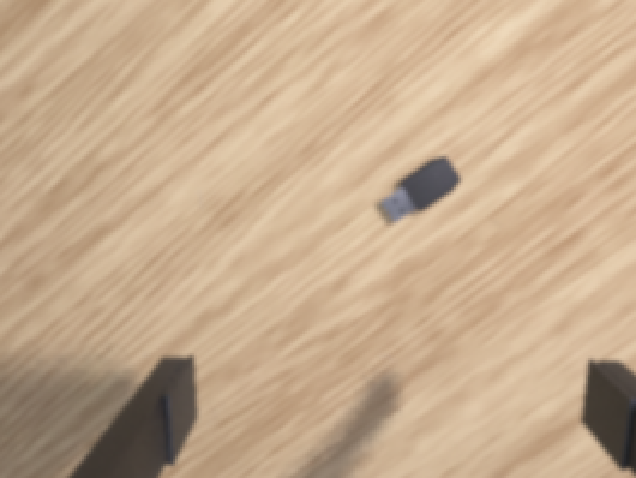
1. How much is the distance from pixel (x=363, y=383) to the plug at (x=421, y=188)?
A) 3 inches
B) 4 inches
B)
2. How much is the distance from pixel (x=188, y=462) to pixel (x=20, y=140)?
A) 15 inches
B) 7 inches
B)
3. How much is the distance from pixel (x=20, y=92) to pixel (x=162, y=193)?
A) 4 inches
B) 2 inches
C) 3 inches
C)
